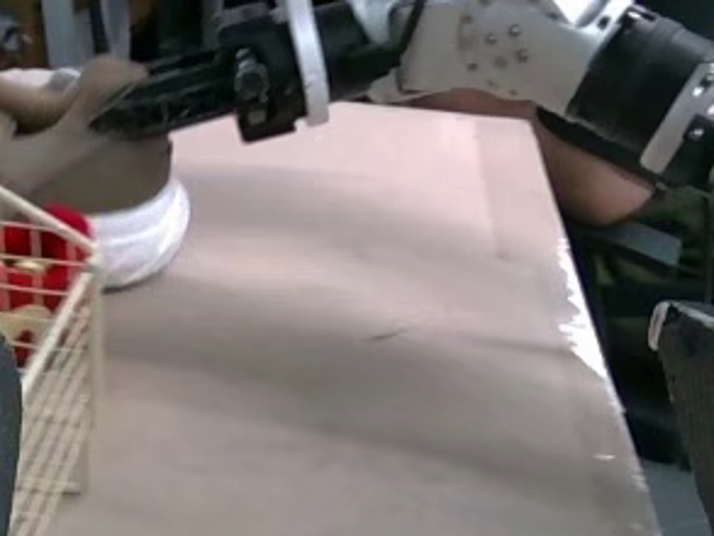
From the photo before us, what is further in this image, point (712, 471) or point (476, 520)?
point (476, 520)

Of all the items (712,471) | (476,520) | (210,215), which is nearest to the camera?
(712,471)

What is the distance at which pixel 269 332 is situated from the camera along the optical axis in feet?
1.53

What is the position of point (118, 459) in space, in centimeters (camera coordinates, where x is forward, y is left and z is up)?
(37.9, 9.7, -7.7)

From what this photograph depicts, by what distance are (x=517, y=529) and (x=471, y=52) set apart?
20.3 centimetres

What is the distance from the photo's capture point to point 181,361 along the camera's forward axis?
0.44 m

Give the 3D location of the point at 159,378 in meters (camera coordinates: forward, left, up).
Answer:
(0.426, 0.089, -0.050)

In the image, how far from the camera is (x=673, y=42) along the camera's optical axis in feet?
1.33

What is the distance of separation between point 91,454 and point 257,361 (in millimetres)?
96

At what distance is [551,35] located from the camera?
0.41 metres

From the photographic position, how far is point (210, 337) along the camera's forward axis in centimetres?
45.7

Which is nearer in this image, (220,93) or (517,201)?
(220,93)

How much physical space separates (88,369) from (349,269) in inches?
8.03

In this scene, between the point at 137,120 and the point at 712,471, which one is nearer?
the point at 712,471

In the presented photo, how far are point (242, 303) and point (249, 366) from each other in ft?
0.17

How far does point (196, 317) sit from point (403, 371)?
0.10 metres

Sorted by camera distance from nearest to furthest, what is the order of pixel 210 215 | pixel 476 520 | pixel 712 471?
pixel 712 471, pixel 476 520, pixel 210 215

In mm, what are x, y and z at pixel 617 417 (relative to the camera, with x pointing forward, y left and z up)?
(449, -117, -68)

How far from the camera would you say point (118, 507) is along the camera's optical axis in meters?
0.36

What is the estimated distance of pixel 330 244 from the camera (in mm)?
551

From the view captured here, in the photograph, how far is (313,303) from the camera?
49.5 centimetres

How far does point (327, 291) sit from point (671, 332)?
404 millimetres

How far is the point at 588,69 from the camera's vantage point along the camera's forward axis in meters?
0.41
